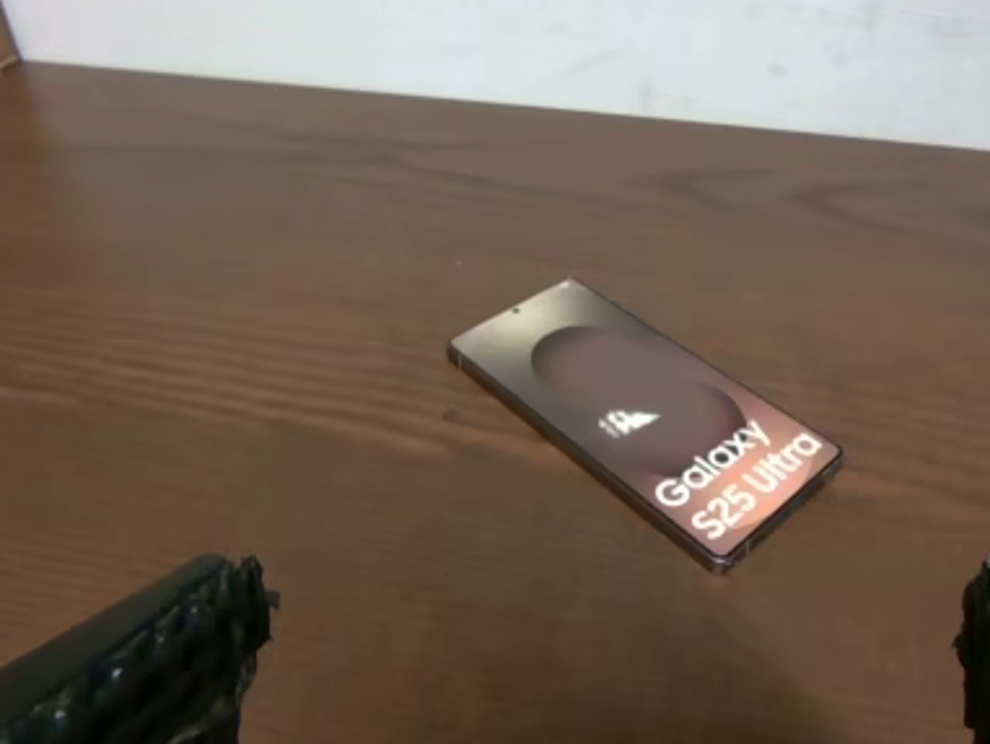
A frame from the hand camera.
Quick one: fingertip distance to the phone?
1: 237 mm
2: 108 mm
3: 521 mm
1
